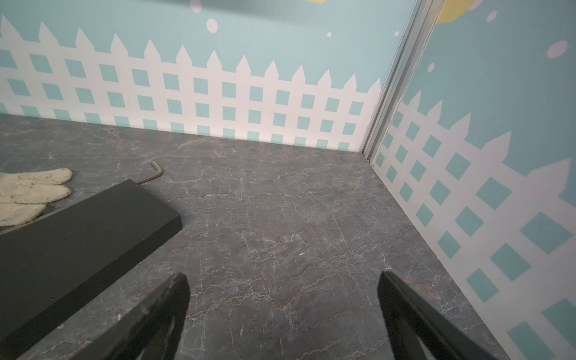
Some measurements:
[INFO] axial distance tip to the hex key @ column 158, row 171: 23.0 cm
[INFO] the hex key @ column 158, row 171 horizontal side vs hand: left
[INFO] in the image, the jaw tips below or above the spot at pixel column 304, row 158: below
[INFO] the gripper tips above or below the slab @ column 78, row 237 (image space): below
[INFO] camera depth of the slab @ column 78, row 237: 19.7 cm
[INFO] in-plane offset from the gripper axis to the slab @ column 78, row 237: left by 19.8 cm; down by 5.4 cm
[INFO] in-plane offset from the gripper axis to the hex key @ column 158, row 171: left by 19.6 cm; down by 5.7 cm
